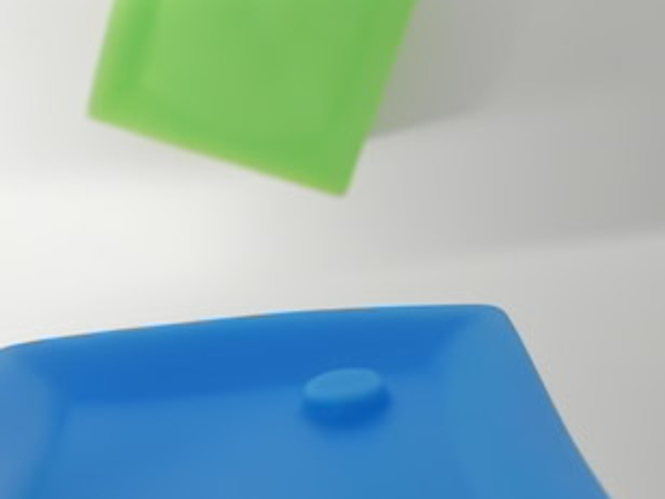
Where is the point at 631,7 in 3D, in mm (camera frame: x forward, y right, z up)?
(259, 69, 56)

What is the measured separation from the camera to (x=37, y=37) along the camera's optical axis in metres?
0.255

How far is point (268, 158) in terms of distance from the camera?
21.4cm

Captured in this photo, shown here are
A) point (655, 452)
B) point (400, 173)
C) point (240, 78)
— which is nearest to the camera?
point (240, 78)

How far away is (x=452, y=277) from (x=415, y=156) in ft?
0.105

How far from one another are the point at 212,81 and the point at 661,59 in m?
0.113

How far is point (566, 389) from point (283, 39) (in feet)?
0.416

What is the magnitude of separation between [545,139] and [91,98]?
0.112 metres

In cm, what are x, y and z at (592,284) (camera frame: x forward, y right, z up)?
(27.6, 6.5, -0.9)

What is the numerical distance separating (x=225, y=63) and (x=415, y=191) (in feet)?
0.246

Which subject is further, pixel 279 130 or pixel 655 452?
pixel 655 452

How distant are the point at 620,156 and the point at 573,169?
0.011 meters

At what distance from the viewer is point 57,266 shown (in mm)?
269

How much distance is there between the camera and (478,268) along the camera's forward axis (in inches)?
10.77

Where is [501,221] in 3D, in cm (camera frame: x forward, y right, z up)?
(27.1, 4.1, 0.7)

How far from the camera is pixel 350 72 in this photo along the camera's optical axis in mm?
210

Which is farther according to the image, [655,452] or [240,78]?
[655,452]

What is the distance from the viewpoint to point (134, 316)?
273mm

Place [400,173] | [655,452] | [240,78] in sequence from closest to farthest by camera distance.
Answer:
[240,78], [400,173], [655,452]

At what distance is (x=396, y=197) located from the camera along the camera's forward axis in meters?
0.268

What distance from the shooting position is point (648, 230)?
10.74 inches

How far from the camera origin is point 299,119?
21.3 centimetres
